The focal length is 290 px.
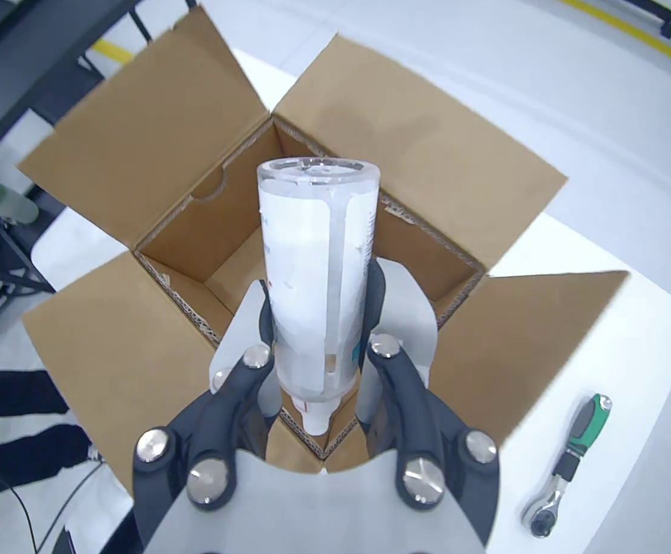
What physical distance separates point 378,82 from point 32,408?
1141mm

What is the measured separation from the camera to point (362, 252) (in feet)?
0.311

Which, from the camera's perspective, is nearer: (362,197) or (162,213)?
(362,197)

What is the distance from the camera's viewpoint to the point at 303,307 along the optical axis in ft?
0.323

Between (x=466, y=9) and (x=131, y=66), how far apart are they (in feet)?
6.312

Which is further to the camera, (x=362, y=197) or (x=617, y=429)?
(x=617, y=429)

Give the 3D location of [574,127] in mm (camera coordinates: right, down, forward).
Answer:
(1053, -652, 1219)

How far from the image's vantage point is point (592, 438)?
35.7 cm

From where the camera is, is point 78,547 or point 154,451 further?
point 78,547

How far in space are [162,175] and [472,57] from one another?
1662 mm

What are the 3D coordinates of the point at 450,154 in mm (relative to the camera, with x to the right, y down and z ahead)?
(115, -121, 290)

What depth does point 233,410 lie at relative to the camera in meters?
0.073

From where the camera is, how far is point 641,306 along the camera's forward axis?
0.407 meters

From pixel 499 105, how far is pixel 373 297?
158.2cm

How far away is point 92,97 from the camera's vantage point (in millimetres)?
239

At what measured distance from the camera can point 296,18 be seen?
149.1 cm

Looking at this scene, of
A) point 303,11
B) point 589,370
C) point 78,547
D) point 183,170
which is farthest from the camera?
point 303,11

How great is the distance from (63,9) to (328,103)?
2.395 ft

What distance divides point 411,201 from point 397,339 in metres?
0.228

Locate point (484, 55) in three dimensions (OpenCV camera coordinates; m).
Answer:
(0.727, -1.077, 1.350)

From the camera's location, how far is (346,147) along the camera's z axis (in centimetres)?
31.3

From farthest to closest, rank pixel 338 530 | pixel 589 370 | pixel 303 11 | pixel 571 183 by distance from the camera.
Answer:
pixel 303 11, pixel 571 183, pixel 589 370, pixel 338 530

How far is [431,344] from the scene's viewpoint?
9.3 centimetres
